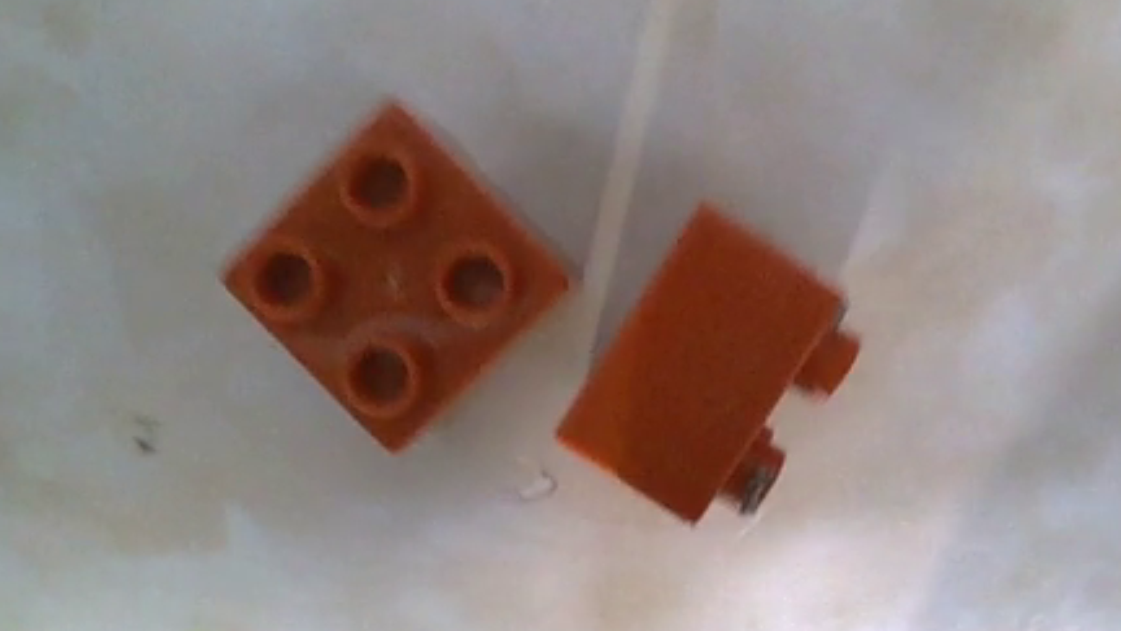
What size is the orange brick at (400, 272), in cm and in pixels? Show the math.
True span ≈ 3.1 cm
Edges: (305, 368), (485, 188)
Span in the image = √((485 − 305)² + (368 − 188)²) = 255 px
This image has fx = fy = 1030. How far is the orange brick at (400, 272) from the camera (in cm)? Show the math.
Distance from the camera = focal length × true span / span in the image = 1030 × 3.1 / 255 = 12.5 cm
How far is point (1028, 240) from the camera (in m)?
0.142
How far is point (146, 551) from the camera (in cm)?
15.0
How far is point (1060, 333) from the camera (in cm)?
14.4
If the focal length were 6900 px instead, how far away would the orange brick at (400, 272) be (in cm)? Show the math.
Distance from the camera = focal length × true span / span in the image = 6900 × 3.1 / 255 = 83.9 cm
